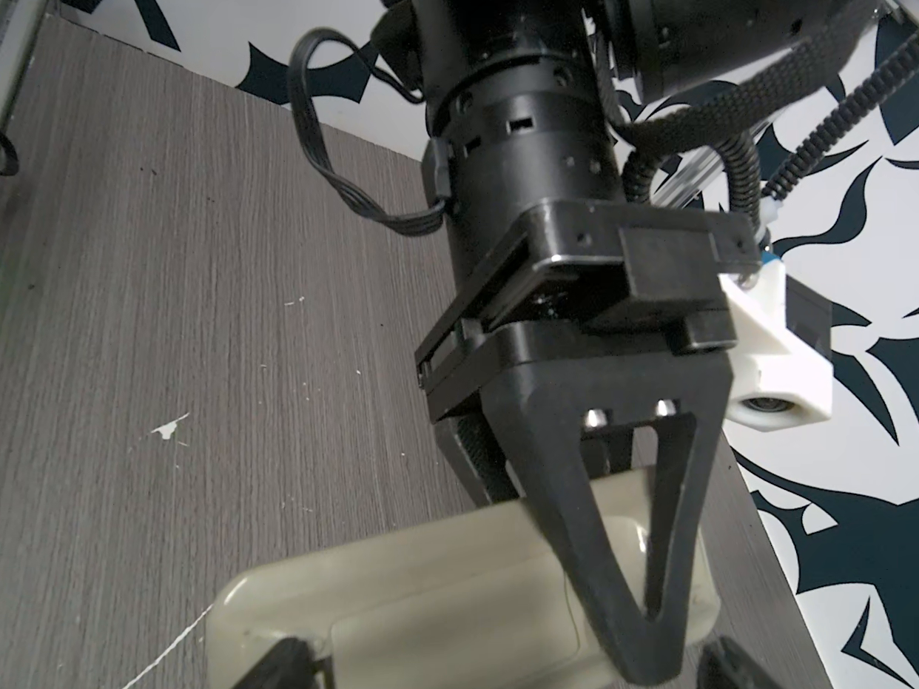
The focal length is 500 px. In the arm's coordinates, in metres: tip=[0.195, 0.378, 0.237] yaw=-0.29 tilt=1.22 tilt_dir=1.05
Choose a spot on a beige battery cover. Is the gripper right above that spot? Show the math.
Beige battery cover: pixel (440, 618)
Where the gripper would land: (458, 680)
Offset right in the image ≈ -0.006 m
Offset up in the image ≈ 0.011 m
Image right, in the arm's axes = (cos(yaw), sin(yaw)) = (cos(-0.29), sin(-0.29)) = (0.958, -0.286)
Image up, in the arm's axes = (-sin(yaw), cos(yaw)) = (0.286, 0.958)
Move = offset right * image right + offset up * image up = -0.006 * (0.958, -0.286) + 0.011 * (0.286, 0.958) = (-0.003, 0.012) m
Target = tip + move = (0.195, 0.378) + (-0.003, 0.012) = (0.192, 0.390) m
Length of the move = sqrt((-0.003)^2 + 0.012^2) = 0.012 m
Lined up (within 0.02 m)? 0.012 < 0.02, so yes
